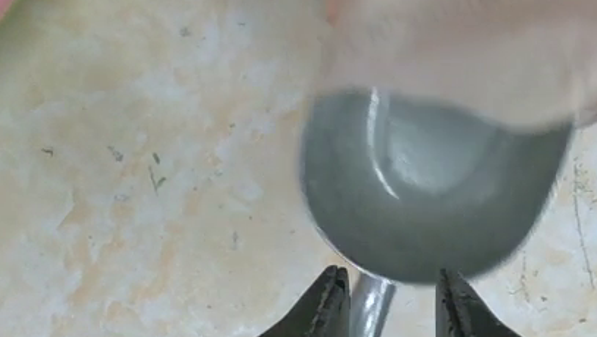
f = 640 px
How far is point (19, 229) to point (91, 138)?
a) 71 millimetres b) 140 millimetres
a)

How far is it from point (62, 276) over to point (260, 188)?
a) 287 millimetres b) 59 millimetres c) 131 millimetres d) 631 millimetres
c)

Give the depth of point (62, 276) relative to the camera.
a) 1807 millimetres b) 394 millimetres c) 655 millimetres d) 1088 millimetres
b)

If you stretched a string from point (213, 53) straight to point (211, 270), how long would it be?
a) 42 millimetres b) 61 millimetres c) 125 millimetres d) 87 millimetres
c)

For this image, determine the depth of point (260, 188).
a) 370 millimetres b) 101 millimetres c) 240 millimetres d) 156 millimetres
a)

